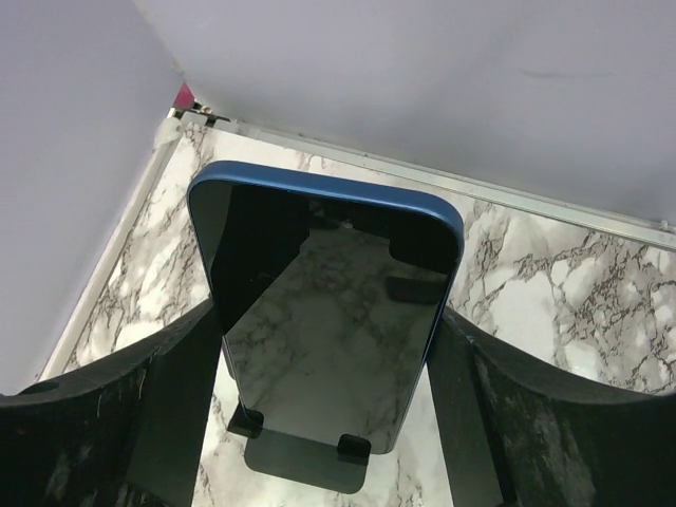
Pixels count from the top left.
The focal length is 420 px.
**Question:** Would the gripper be moving away from the black phone stand at (306,465) if it shifted to the right? Reply YES or NO.
**Answer:** YES

**Question:** Looking from the blue-edged phone at (327,275) in the image, is the black phone stand at (306,465) up or down?
**Answer:** down

**Question:** In this wrist-camera image, is the blue-edged phone at (327,275) farther from the camera than the black phone stand at (306,465) or closer to it?
**Answer:** closer

